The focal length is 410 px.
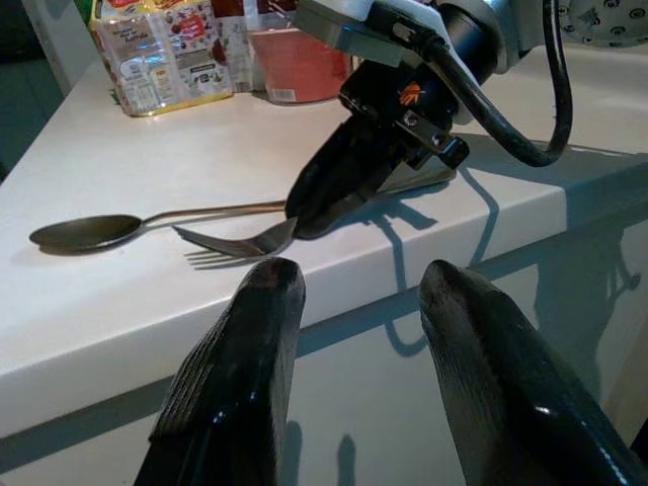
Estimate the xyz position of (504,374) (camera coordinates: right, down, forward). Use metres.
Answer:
(0.026, 0.020, 0.062)

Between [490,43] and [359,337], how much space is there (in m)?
0.184

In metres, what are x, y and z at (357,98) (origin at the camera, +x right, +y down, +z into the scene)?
(0.014, -0.071, 0.203)

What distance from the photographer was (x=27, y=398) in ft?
0.590

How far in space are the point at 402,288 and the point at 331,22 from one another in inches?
5.54

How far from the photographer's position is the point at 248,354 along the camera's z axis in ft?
0.213

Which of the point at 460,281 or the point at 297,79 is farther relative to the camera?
the point at 297,79

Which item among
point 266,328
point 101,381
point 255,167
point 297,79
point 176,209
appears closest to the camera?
point 266,328

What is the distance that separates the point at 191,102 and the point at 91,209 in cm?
29.2

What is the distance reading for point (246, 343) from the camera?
6.7 cm

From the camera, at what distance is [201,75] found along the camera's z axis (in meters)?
0.535

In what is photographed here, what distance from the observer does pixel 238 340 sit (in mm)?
68

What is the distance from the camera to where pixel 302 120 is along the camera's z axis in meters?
0.437

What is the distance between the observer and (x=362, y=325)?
0.856ft

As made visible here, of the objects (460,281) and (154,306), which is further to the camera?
(154,306)

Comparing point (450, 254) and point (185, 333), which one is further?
point (450, 254)

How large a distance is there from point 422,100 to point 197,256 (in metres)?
0.142

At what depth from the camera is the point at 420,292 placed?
0.346 ft

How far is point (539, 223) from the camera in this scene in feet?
0.826

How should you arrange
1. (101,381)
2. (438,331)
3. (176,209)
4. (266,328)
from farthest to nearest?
(176,209)
(101,381)
(438,331)
(266,328)

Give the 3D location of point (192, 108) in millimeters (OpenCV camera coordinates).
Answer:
(-178, -175, 539)

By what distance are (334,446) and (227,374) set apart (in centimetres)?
29.7

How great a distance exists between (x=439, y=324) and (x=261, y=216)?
185 mm
